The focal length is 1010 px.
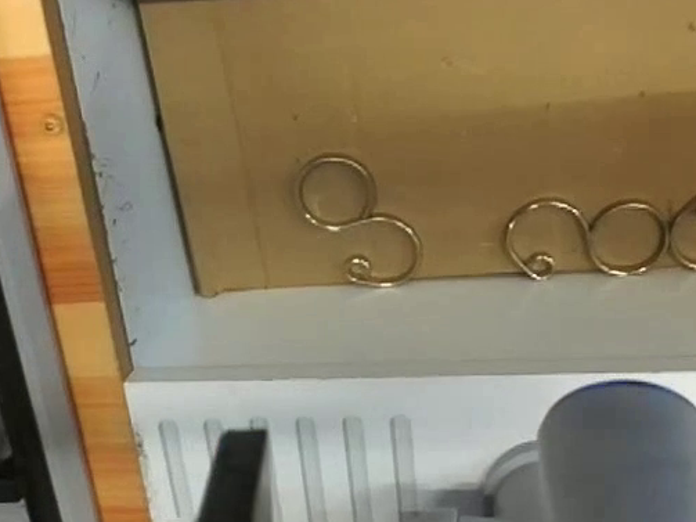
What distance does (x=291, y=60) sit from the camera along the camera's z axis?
0.425 metres

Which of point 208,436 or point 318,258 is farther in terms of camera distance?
point 318,258

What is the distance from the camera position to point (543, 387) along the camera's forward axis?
36.1cm

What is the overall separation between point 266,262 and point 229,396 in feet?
0.301

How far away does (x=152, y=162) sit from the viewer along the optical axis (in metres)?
0.437

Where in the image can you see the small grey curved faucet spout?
[626, 518]

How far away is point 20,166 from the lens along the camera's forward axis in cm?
37.3

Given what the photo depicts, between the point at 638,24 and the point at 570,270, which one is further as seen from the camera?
the point at 570,270

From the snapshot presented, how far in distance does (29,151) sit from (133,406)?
0.337 feet

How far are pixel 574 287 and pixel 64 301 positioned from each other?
208 mm

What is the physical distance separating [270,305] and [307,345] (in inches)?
1.87

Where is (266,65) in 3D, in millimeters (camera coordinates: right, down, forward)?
(-33, -79, 428)

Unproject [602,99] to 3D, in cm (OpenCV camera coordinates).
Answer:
(10.2, -6.4, 41.0)

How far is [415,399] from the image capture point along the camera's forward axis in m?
0.371

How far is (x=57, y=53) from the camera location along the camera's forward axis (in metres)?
0.364

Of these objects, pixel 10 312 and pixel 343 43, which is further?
pixel 343 43

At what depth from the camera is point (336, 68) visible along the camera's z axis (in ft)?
1.390

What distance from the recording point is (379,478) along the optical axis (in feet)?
1.260
